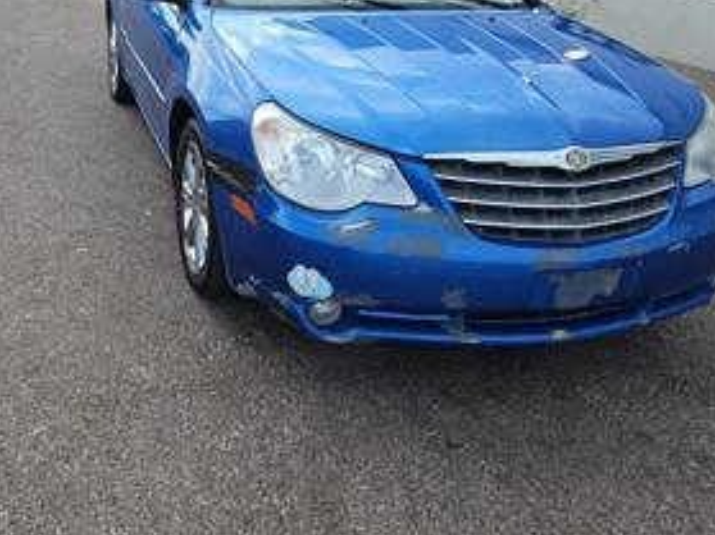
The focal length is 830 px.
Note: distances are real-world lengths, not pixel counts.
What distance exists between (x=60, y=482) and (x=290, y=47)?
1581mm

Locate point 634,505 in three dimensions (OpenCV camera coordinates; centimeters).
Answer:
(72, 62, 239)

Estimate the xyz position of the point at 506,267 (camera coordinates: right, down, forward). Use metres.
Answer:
(0.38, -0.01, 2.27)

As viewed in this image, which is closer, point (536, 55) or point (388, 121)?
point (388, 121)

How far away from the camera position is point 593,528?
2.30 metres

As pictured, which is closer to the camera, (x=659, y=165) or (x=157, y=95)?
(x=659, y=165)

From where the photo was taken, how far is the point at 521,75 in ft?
8.89

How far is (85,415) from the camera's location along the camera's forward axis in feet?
8.04

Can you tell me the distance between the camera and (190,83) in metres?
2.99

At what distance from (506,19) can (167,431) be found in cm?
211

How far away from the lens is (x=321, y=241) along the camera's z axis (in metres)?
2.28

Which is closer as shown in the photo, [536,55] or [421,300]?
[421,300]

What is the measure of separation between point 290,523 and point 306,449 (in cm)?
30

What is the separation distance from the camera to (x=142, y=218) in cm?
383

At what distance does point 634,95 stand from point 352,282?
114cm

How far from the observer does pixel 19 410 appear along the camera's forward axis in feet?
7.98

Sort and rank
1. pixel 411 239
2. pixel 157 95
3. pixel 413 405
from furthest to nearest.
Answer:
pixel 157 95
pixel 413 405
pixel 411 239

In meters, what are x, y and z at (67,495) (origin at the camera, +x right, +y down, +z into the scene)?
(-0.77, 0.60, 2.15)

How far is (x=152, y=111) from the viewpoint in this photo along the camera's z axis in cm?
395

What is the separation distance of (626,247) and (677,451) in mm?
654

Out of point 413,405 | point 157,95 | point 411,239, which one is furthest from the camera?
point 157,95

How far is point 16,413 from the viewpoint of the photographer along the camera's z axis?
2418mm

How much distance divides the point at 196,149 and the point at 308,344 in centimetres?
83
